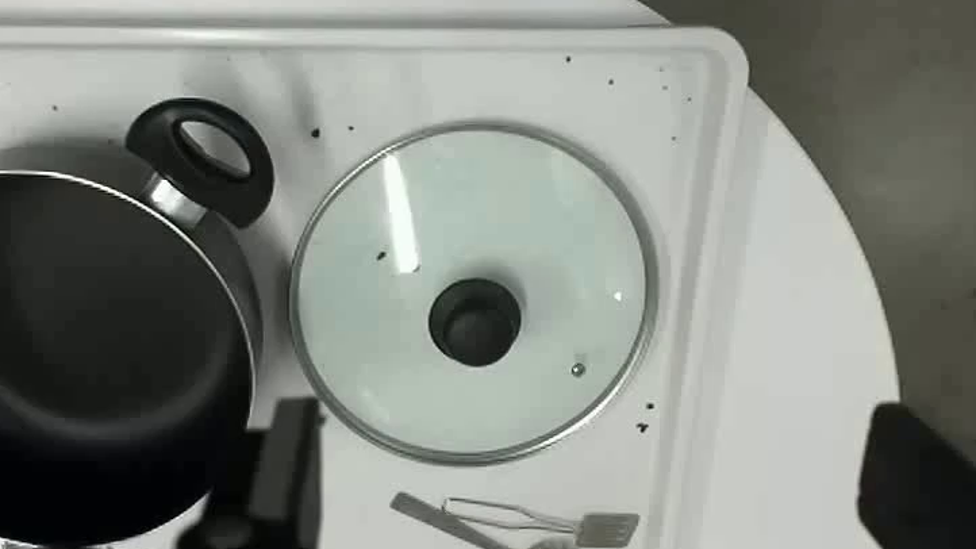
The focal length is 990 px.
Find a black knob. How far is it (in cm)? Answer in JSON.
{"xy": [475, 311], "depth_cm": 64.0}
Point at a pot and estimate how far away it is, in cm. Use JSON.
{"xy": [42, 298], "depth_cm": 68.2}
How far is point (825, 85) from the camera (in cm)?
146.0
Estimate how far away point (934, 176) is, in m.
1.519
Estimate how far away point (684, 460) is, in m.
0.720
